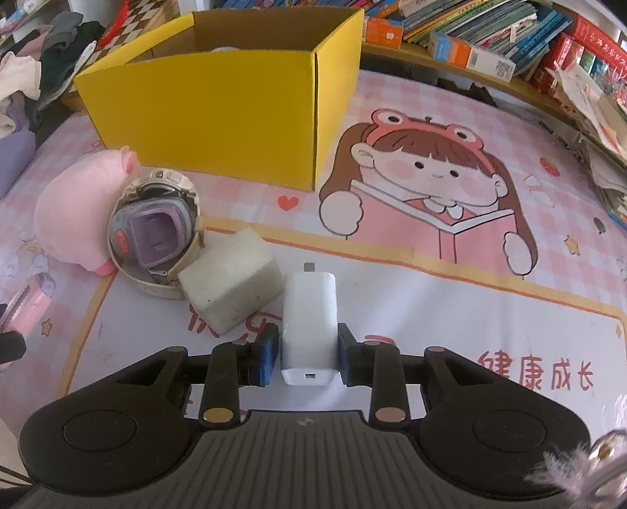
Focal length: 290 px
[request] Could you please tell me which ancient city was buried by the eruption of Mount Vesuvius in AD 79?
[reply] Pompeii was buried by that eruption, along with nearby towns such as Herculaneum.
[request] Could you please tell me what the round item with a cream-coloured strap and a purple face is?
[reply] It looks like a wristwatch.
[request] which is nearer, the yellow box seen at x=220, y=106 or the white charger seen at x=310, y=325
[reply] Closer: the white charger
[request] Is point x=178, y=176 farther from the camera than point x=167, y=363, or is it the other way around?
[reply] Point x=178, y=176.
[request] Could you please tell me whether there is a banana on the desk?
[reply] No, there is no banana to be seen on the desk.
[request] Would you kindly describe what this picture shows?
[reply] A black gripper is positioned around a small white charger on a desk with a pink cartoon mat, with a yellow box, a watch, a pink plush-like item and a row of books nearby.
